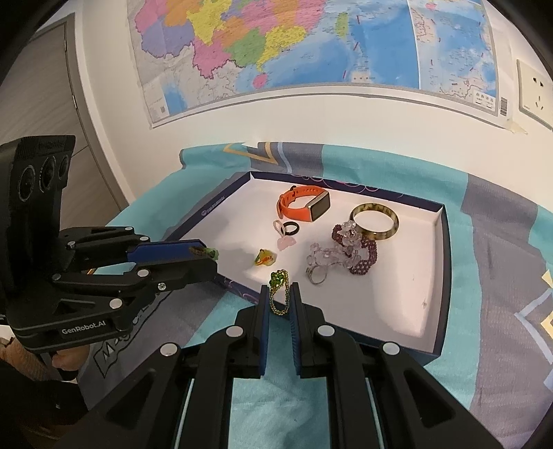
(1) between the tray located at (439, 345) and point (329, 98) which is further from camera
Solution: Probably point (329, 98).
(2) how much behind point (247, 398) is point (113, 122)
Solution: Roughly 23.7 inches farther from the camera.
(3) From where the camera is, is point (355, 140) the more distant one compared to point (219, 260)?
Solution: Yes.
